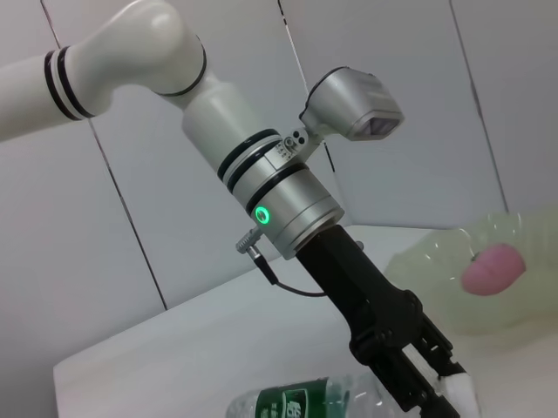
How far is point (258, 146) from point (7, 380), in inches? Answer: 28.2 inches.
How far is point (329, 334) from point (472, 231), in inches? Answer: 8.4 inches.
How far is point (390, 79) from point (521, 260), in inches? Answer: 15.2 inches.
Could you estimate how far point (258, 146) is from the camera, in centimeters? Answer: 38.0 centimeters.
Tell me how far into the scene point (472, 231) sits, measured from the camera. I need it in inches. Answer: 25.0 inches.
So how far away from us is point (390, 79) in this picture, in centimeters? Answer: 81.3 centimeters.
